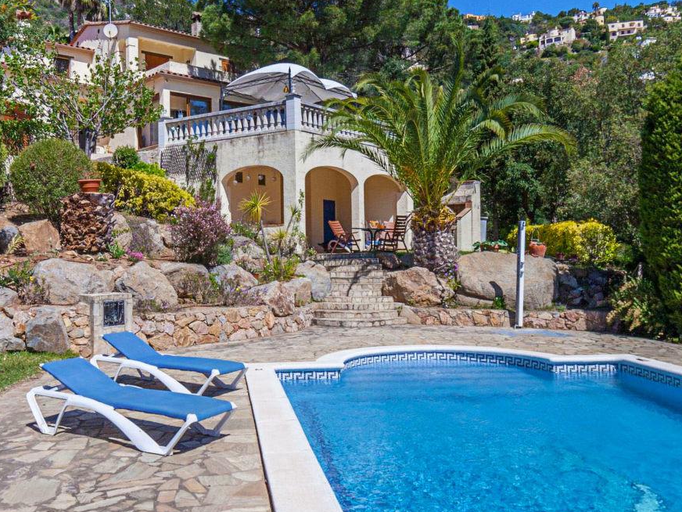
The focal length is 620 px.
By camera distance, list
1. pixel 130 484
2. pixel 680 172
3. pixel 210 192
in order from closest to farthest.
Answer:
pixel 130 484 → pixel 680 172 → pixel 210 192

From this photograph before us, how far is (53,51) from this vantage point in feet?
58.8

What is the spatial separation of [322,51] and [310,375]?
23.2 m

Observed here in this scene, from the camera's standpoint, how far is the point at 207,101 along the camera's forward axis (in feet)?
96.0

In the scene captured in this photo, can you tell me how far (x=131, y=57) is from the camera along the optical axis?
2790 centimetres

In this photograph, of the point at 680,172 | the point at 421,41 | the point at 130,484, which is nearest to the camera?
the point at 130,484

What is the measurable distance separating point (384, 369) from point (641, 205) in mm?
5727

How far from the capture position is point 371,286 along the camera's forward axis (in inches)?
609

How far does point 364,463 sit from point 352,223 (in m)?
15.6

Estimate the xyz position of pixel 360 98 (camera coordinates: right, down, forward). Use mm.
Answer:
(432, -4844, 18941)

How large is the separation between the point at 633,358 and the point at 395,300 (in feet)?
18.8

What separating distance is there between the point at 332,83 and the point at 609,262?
37.1 ft

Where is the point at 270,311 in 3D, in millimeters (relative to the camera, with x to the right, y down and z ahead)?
(-1514, 1087, 12251)

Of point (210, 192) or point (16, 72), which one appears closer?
point (16, 72)

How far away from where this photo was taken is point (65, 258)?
11.3m

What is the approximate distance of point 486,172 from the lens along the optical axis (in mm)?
25714

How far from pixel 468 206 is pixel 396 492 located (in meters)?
13.1

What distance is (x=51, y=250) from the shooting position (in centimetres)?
1182

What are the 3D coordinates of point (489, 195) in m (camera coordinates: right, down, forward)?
(5.71, -2.52, 26.00)

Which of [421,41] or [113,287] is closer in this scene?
[113,287]

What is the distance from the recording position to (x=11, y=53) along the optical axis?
1640 cm

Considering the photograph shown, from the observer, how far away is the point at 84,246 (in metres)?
11.8

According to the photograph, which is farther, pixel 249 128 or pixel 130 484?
pixel 249 128
